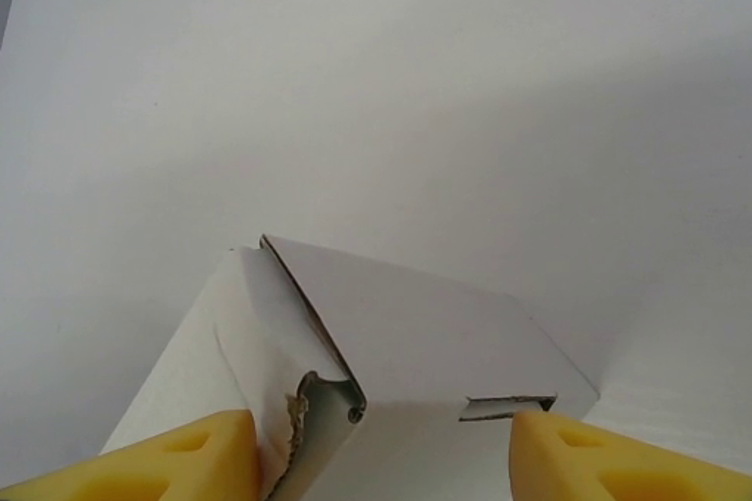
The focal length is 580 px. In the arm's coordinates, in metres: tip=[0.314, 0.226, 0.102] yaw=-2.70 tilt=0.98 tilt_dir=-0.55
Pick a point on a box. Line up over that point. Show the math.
Box: at (425, 344)
Going straight down, the gripper lands at: (389, 443)
Error right in the picture ≈ -0.006 m, after correcting for the viewing angle (in raw pixels, the point is right of the landing spot)
Error up in the picture ≈ 0.018 m
Picture right, in the arm's axes = (cos(yaw), sin(yaw)) = (cos(-2.70), sin(-2.70)) = (-0.904, -0.427)
Picture up, in the arm's axes = (-sin(yaw), cos(yaw)) = (0.427, -0.904)
Move = error right * picture right + error up * picture up = -0.006 * (-0.904, -0.427) + 0.018 * (0.427, -0.904) = (0.013, -0.014) m
Target = tip + move = (0.314, 0.226) + (0.013, -0.014) = (0.327, 0.212) m
Length of the move = sqrt(0.013^2 + (-0.014)^2) = 0.019 m
Lined up before the move (within 0.02 m)? 0.019 < 0.02, so yes
